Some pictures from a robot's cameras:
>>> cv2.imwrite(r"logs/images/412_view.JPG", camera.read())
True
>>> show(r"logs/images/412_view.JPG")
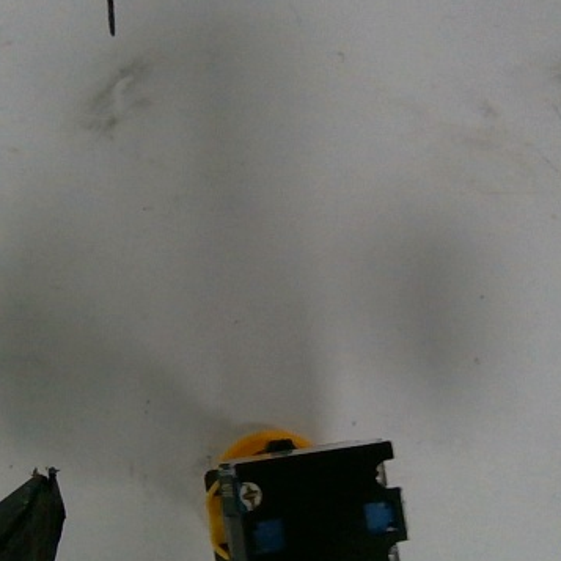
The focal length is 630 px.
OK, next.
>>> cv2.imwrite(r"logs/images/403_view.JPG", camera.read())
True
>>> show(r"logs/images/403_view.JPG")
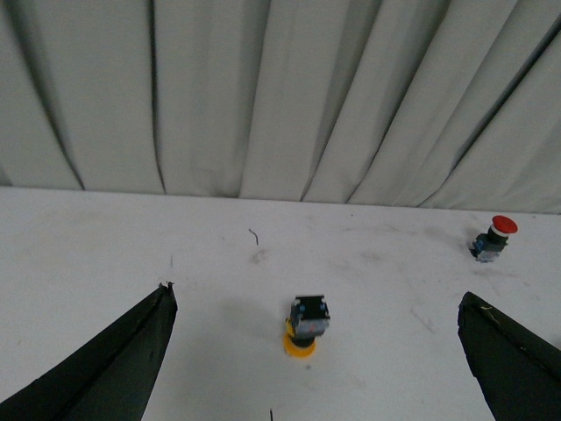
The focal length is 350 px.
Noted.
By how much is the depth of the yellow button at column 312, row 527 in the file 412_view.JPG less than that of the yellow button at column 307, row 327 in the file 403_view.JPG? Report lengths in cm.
24 cm
